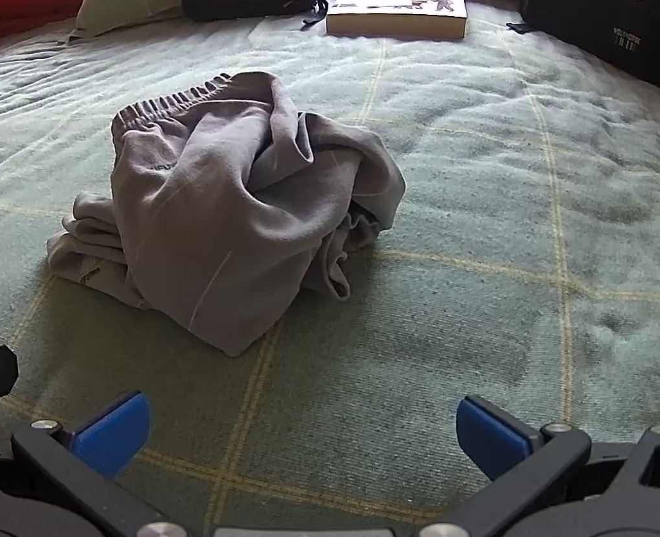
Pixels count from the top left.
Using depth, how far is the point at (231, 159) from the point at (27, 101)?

47.8 cm

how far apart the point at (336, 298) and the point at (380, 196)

5.9 cm

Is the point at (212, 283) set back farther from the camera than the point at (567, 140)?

no

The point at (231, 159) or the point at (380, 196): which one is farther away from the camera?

the point at (380, 196)

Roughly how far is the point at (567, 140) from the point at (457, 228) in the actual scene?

17.4 cm

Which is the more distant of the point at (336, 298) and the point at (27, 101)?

the point at (27, 101)

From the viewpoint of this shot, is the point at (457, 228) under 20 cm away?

no

